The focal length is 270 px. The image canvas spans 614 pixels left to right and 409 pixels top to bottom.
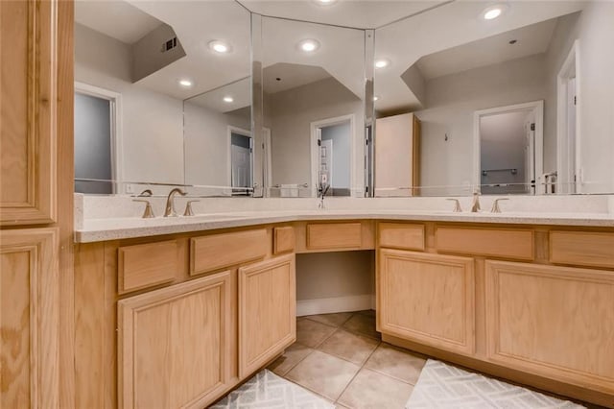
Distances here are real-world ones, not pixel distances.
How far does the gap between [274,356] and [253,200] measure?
3.42 feet

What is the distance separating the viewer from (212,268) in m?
1.12

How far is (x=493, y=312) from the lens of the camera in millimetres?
1370

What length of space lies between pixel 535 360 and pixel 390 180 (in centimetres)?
141

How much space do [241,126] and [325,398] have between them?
1.78 m

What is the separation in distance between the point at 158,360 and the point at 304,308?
1.48 meters

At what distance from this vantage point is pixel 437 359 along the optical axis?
1604 mm

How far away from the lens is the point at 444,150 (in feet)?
6.79

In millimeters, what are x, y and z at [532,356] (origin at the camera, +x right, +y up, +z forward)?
(1085, -731, 1288)

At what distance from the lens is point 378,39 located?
2.27 metres

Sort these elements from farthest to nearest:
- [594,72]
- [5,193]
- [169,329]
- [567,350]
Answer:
1. [594,72]
2. [567,350]
3. [169,329]
4. [5,193]

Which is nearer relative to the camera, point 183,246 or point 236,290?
point 183,246

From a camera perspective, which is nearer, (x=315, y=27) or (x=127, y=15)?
(x=127, y=15)

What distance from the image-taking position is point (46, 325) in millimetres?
725

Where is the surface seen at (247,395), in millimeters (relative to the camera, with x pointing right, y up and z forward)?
(-292, -943, 1327)

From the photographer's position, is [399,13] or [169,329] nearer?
[169,329]

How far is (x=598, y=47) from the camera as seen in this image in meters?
1.53

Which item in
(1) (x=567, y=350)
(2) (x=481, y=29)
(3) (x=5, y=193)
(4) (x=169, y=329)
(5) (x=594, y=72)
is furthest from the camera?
(2) (x=481, y=29)

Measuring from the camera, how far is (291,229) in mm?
1564

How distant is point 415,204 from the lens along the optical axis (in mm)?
2131

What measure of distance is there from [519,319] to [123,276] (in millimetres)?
1720

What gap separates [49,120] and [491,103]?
2.39 m

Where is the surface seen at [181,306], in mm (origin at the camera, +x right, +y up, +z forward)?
(-473, -386, 1013)
